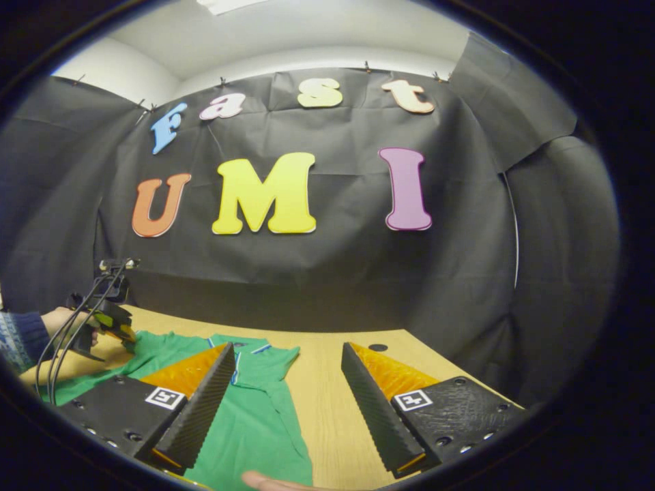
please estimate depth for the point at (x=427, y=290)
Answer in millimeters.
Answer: Close to 628 millimeters.
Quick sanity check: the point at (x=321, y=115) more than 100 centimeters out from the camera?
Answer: No.
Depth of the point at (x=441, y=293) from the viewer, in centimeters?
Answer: The depth is 61.3 centimeters.
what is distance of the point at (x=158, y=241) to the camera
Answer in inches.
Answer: Its depth is about 25.2 inches.
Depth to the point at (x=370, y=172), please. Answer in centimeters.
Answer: 65.8 centimeters or so.
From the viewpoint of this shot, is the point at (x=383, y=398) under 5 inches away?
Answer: Yes.
